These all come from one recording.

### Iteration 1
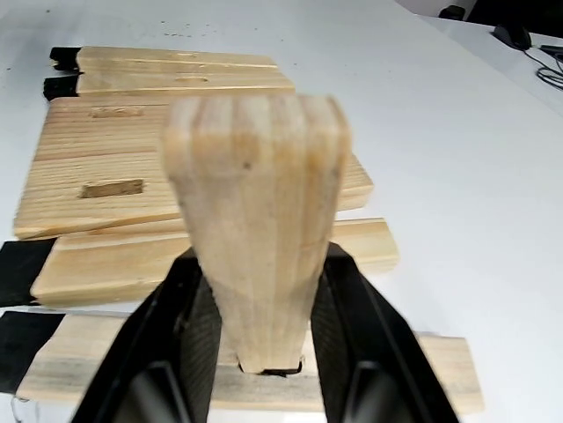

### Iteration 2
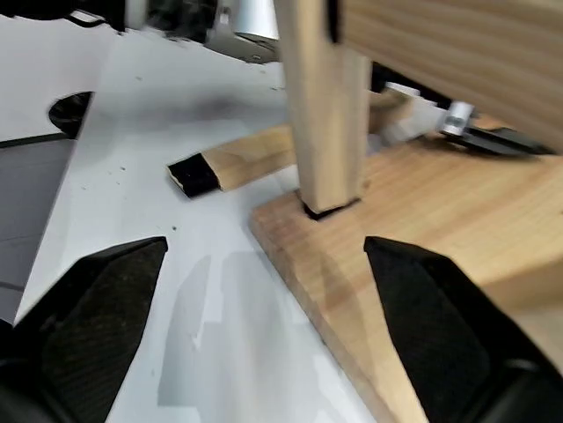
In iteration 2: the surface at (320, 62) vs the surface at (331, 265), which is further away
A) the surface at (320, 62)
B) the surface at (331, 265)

B

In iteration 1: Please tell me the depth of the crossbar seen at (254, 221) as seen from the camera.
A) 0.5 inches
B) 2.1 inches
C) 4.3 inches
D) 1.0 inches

B

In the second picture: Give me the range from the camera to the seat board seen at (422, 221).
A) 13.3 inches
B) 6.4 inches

B

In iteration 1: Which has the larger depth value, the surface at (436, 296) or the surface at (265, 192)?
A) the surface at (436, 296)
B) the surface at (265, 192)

A

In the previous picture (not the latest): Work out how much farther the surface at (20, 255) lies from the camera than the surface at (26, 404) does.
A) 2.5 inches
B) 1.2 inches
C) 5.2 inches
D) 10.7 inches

B

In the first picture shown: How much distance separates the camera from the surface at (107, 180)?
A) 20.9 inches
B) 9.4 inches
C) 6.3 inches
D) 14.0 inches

C

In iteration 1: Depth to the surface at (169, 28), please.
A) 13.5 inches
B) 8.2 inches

A

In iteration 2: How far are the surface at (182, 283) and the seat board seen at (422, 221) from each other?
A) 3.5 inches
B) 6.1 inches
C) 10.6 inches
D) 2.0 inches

B

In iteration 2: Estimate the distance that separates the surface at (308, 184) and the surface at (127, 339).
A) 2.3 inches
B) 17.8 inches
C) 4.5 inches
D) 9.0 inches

C

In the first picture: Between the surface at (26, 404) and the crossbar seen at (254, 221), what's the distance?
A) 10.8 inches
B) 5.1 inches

B

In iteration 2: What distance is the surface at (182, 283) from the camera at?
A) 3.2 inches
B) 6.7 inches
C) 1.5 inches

B

